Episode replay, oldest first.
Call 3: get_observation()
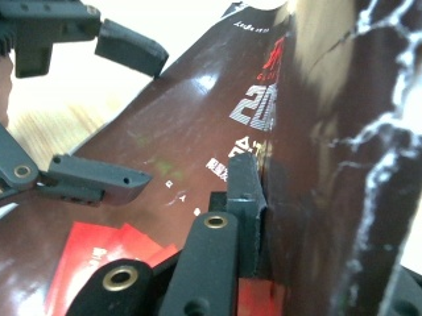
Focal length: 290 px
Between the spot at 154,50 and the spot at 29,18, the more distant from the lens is the spot at 154,50.
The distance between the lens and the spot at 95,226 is 6.5 inches.
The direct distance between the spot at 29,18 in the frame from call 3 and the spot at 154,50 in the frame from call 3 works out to 2.4 inches.
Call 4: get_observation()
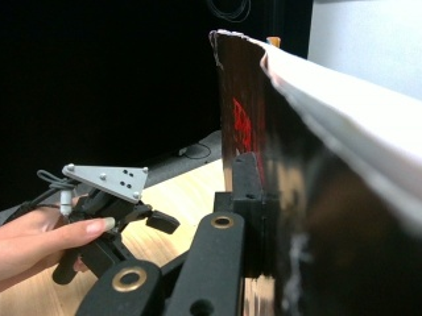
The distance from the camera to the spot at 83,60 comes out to 51.9 inches.
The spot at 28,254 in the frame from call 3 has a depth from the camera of 6.4 inches.
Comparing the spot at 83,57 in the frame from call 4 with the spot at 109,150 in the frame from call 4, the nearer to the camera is the spot at 83,57 in the frame from call 4.
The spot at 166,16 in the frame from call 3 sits 10.5 inches from the camera.
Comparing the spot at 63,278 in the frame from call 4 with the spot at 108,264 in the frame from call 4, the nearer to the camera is the spot at 108,264 in the frame from call 4.
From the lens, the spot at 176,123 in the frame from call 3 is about 7.5 inches away.
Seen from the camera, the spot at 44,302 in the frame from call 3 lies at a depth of 5.8 inches.
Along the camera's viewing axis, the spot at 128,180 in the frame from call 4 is 11.9 inches out.
